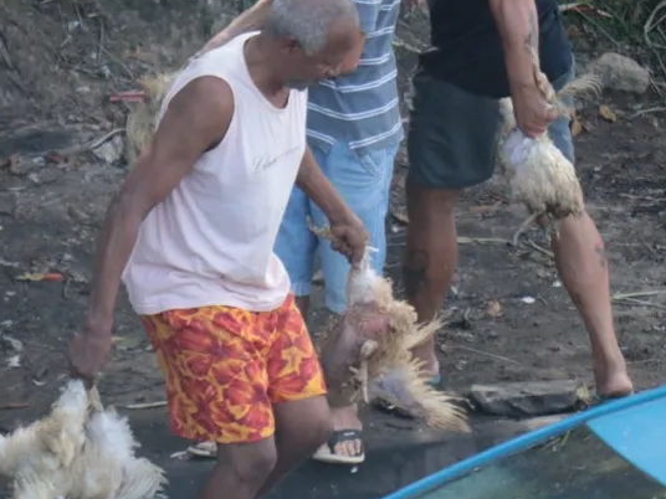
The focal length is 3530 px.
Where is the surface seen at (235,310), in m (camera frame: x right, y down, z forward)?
(-0.23, 0.15, 8.34)

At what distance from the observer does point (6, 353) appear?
39.8ft

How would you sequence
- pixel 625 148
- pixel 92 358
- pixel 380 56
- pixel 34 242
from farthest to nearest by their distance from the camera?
pixel 625 148 → pixel 34 242 → pixel 380 56 → pixel 92 358

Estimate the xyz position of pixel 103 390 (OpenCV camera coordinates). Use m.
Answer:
(-0.77, 0.47, 11.79)

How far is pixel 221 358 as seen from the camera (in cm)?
827

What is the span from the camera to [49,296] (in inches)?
513

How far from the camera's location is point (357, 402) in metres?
10.1

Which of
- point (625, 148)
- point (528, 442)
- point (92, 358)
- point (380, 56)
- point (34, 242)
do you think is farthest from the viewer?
point (625, 148)

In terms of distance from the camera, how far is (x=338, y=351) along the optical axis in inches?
361

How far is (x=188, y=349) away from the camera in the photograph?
831cm

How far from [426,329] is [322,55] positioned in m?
1.48

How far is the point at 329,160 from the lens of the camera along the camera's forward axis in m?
10.4

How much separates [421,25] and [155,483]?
438 inches

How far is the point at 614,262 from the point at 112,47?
3.28 meters

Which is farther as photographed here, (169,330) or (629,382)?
(629,382)

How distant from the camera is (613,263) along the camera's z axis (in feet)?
48.4

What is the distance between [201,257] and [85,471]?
0.93 metres

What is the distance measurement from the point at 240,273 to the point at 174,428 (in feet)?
1.52

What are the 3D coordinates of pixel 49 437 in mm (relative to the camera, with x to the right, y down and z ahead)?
(-598, 397, 7428)

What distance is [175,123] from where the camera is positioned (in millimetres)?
7966

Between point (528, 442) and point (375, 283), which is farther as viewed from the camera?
point (375, 283)

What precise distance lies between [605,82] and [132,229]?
34.8 ft

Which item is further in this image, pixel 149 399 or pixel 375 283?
pixel 149 399
